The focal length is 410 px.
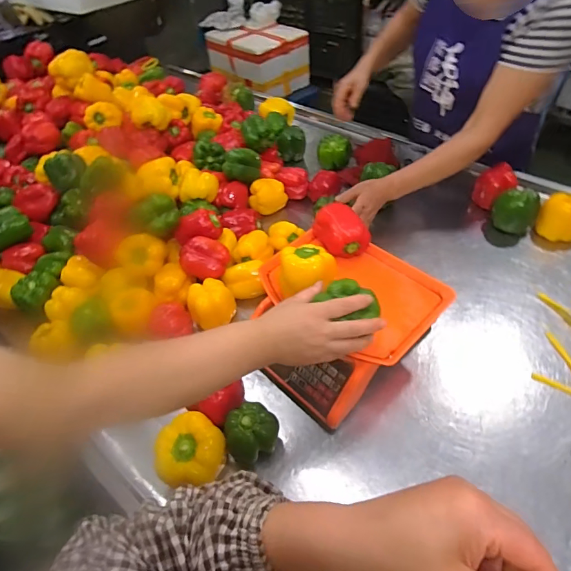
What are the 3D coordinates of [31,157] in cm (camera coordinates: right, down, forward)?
(-72.9, -36.8, 117.2)

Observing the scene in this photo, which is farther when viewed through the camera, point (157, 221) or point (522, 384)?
point (157, 221)

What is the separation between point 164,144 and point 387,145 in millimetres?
599

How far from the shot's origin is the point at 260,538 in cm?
27.4

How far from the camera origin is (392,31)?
1116 millimetres

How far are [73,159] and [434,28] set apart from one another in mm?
900

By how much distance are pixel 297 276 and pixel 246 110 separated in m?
0.935

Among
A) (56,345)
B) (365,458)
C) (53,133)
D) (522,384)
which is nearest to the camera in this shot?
(365,458)

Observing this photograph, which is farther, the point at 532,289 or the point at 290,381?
the point at 532,289

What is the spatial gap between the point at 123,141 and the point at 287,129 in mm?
465

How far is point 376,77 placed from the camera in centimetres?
211.6

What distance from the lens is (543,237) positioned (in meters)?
0.892

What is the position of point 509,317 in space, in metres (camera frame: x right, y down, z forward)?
(0.418, 0.060, 0.764)

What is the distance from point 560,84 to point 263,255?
7.683 feet

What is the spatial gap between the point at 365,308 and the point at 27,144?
1.126 metres

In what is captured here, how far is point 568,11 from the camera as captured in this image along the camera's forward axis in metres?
0.772

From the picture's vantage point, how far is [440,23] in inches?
36.96

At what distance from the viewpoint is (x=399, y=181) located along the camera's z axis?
2.939 ft

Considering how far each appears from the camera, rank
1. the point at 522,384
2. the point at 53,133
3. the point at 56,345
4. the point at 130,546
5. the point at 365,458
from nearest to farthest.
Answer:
the point at 130,546, the point at 365,458, the point at 522,384, the point at 56,345, the point at 53,133

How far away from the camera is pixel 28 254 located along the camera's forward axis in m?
0.908

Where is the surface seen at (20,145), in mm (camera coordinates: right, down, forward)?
(-776, -409, 1196)

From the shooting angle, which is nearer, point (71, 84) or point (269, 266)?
point (269, 266)

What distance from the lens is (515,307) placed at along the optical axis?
2.556 ft
